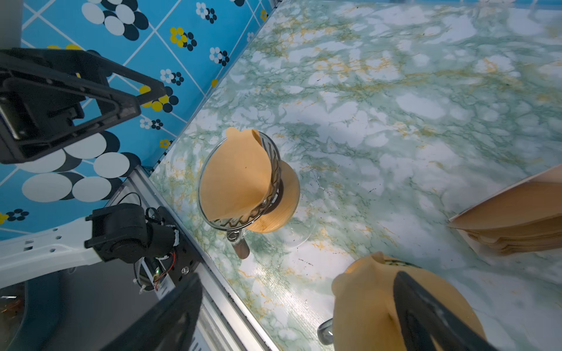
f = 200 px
Given pixel [87, 27] and pixel [350, 245], return the one farther from the camera. pixel [87, 27]
How far is pixel [255, 249] from me, looking through this camera? [millimeters] 378
What's the camera's distance to pixel [372, 120]? [millimeters] 390
What's the camera depth reading for pixel [111, 319]? [millimeters] 436
how far between pixel [494, 153] and pixel [87, 27]
[millimeters] 826
Depth to pixel [306, 209], please. [millimeters] 372
How much distance separates the camera from pixel [494, 153]? [millimeters] 297
